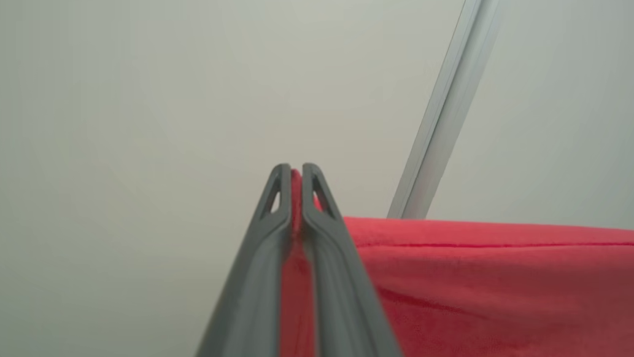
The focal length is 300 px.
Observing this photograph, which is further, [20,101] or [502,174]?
[502,174]

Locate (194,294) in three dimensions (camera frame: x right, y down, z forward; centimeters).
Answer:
(-18.1, 17.2, 45.1)

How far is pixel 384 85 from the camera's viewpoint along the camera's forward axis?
17.08 inches

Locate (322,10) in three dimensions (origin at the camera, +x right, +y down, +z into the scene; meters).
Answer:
(0.007, -0.223, 0.385)

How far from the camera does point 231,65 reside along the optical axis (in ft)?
1.24

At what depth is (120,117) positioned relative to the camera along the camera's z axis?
1.184 feet

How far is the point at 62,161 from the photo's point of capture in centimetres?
35.7

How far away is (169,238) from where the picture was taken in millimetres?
418

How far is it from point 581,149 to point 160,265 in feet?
2.41

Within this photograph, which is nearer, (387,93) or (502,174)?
(387,93)

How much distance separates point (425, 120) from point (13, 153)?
553 mm

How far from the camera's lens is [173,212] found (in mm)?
410

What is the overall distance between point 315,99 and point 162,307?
376mm

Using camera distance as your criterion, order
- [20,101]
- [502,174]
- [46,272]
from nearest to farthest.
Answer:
[20,101], [46,272], [502,174]

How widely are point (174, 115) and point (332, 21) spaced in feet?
0.80

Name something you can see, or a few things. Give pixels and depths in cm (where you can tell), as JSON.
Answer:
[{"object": "garment", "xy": [525, 292]}, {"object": "vertical metal strip", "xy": [458, 82], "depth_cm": 45.2}]

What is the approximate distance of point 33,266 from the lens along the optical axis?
38.4cm

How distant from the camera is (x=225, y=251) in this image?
44.4 cm
